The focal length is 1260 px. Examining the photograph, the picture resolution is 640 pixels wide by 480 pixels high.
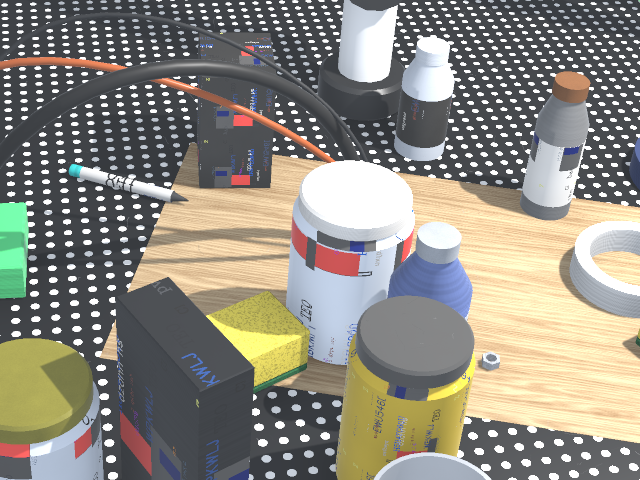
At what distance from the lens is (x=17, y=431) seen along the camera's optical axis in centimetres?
71.6

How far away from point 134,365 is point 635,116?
709 mm

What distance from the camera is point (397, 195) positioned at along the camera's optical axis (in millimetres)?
907

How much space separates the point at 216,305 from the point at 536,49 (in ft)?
1.815

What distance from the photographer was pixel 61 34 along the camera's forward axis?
52.19 inches

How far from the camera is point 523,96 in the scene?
4.244ft

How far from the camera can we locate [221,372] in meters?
0.697

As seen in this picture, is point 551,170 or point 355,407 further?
point 551,170

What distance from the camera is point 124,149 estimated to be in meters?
1.167

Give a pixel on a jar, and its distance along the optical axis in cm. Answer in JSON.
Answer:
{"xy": [345, 249], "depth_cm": 88.5}

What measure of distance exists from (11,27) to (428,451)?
74.9 centimetres

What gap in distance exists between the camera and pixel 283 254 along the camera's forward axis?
1.061 metres

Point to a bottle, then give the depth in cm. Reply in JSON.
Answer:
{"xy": [425, 102], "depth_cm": 114.7}

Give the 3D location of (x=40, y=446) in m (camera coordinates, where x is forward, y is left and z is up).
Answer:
(0.728, 0.162, -0.119)

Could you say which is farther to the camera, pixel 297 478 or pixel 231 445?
pixel 297 478

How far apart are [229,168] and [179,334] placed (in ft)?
1.358

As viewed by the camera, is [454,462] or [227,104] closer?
[454,462]

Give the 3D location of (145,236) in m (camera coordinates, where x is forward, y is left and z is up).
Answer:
(1.067, 0.148, 0.003)

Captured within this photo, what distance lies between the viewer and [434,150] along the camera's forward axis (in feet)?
3.883
